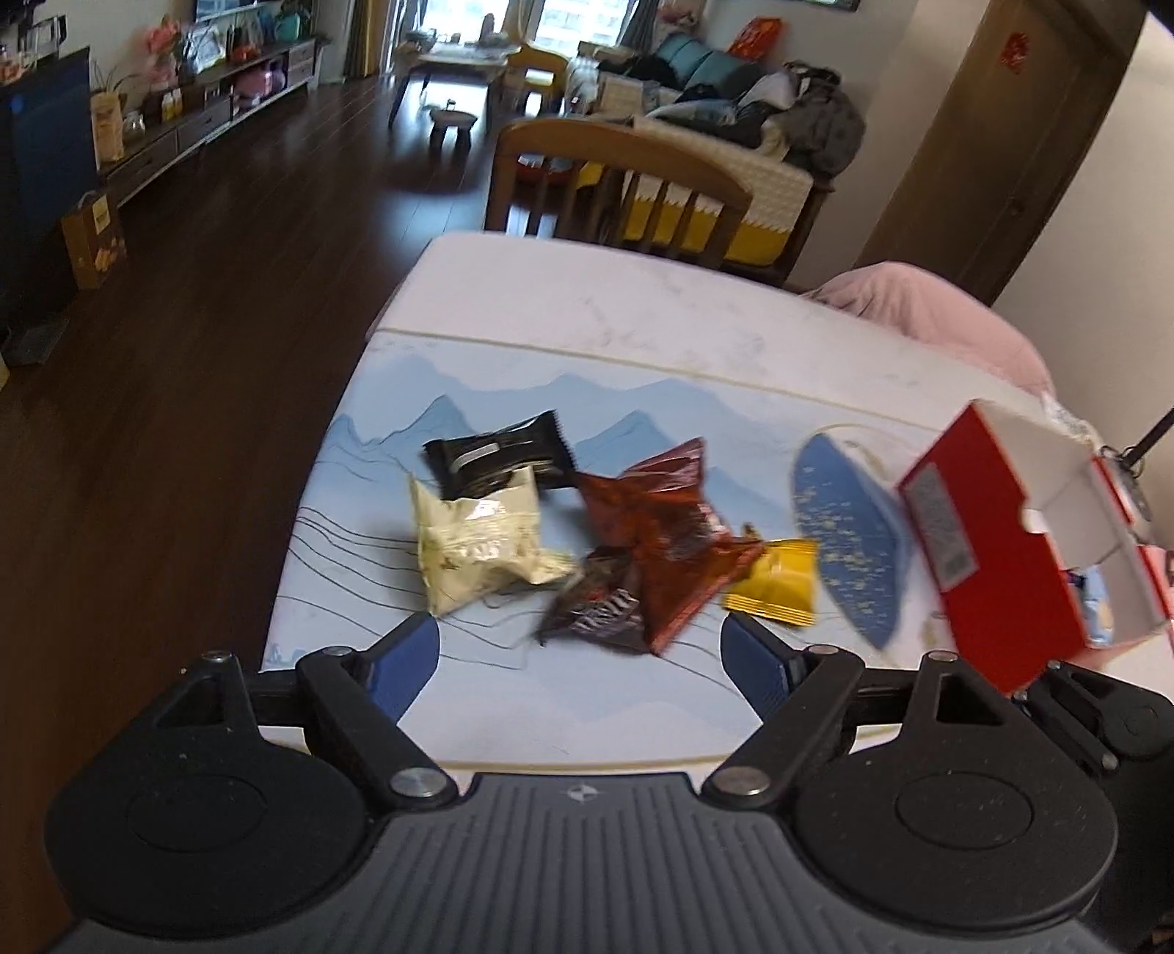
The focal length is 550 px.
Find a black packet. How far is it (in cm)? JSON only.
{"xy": [503, 458], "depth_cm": 29.7}
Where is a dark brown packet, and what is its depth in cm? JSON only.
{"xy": [599, 609], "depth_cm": 25.4}
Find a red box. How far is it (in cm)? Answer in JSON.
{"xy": [1006, 557], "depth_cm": 29.6}
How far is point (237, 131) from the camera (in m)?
2.305
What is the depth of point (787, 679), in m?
0.095
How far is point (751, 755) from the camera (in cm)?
6.4
